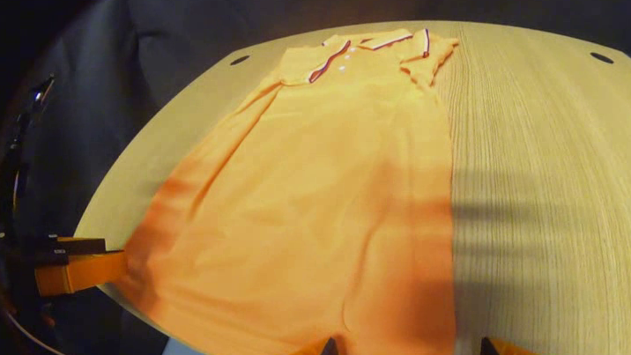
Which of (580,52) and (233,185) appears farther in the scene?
(580,52)

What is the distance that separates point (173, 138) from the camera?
1.386ft

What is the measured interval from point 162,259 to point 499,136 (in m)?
0.325

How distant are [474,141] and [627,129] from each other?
0.668 feet

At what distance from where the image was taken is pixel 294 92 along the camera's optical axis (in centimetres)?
36.0

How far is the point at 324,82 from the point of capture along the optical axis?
1.191ft

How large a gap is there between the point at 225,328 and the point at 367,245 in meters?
0.118

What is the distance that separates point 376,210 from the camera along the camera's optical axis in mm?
191

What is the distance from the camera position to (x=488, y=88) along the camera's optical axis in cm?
27.2

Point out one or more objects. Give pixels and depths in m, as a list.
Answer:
- table (612,201): 0.127 m
- shirt (330,193): 0.215 m

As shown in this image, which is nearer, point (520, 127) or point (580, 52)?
point (520, 127)

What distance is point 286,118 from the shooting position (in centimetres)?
31.4

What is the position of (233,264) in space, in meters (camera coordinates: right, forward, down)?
(-0.063, 0.194, 0.068)

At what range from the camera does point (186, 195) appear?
0.270m

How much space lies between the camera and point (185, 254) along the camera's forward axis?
0.218 meters

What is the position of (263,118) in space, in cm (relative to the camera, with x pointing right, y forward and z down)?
(-6.4, 33.0, -8.0)

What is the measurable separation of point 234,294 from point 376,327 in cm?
10.0

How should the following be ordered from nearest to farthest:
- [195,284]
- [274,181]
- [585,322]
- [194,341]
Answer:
[585,322] < [194,341] < [195,284] < [274,181]
